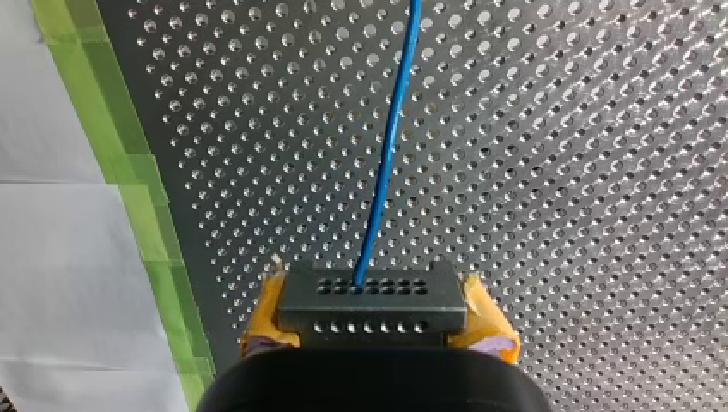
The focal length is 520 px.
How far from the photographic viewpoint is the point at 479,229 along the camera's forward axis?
0.45m

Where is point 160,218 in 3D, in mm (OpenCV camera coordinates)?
(-185, -1, 466)

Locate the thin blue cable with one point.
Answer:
(390, 146)

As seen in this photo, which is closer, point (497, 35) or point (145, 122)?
point (497, 35)

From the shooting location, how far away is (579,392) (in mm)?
537

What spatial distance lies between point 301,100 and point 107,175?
18.8cm

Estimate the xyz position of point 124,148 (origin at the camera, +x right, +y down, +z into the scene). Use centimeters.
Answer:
(-20.1, -6.0, 43.2)

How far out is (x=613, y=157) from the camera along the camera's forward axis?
1.321 ft

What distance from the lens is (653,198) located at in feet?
1.37

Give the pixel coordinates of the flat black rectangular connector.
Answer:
(370, 297)

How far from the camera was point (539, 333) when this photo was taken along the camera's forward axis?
0.50 meters

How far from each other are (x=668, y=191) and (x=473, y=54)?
7.68 inches

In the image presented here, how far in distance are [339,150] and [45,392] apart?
51.3 centimetres

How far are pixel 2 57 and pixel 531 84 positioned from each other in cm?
40.5

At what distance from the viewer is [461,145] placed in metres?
0.41

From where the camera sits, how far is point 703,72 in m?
0.36

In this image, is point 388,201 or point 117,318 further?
point 117,318

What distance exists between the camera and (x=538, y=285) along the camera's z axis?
472 millimetres

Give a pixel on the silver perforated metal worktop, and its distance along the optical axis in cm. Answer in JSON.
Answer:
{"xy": [558, 172], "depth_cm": 41.3}

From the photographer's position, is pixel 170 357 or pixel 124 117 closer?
pixel 124 117
